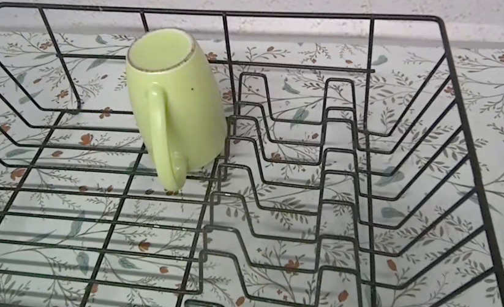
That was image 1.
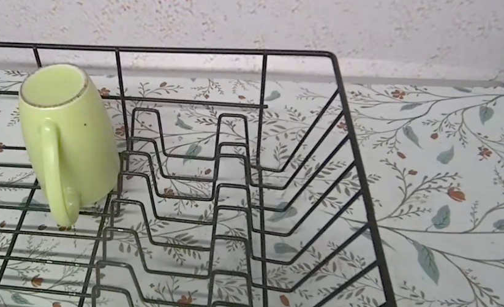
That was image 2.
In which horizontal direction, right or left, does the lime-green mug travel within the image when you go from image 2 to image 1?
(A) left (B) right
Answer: (B) right
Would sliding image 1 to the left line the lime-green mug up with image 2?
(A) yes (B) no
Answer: (A) yes
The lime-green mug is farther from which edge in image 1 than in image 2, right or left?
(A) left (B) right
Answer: (A) left
